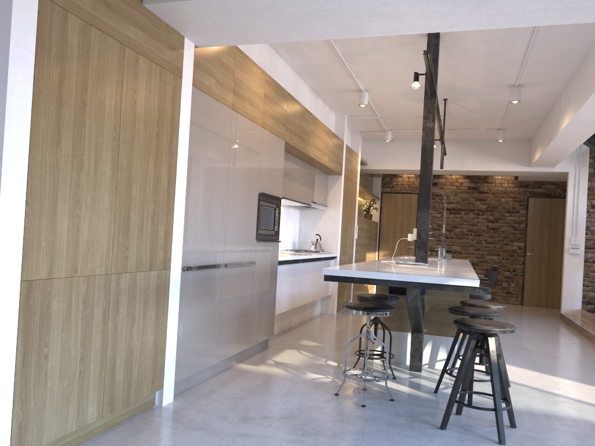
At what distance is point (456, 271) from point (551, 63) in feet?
9.16

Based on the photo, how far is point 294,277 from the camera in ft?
18.5

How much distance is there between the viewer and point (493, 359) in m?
2.95

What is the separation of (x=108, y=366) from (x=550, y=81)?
16.8 ft

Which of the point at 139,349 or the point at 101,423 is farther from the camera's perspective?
the point at 139,349

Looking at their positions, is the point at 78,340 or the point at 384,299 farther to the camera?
the point at 384,299

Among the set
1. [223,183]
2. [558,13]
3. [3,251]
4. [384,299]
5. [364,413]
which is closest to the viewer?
[3,251]

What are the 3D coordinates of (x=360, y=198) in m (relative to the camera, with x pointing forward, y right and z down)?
(10.40, 1.27, -0.66)

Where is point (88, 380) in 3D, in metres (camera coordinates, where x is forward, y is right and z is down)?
(2.47, -1.00, 0.72)

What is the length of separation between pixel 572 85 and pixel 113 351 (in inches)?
198

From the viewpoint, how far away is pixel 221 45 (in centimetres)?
325

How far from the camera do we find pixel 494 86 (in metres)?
5.73

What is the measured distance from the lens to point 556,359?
5130 millimetres

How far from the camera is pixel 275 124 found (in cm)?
471

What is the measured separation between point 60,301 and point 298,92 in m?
4.10

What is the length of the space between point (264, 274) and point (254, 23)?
2.33m

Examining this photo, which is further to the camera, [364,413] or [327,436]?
[364,413]

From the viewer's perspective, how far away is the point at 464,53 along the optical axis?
15.7ft

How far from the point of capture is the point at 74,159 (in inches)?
90.8

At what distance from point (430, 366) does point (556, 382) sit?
101 centimetres

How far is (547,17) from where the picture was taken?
260cm

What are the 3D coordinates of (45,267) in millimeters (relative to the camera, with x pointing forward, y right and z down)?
(2180, -1066, 155)

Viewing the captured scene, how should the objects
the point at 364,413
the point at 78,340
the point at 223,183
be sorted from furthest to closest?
the point at 223,183, the point at 364,413, the point at 78,340
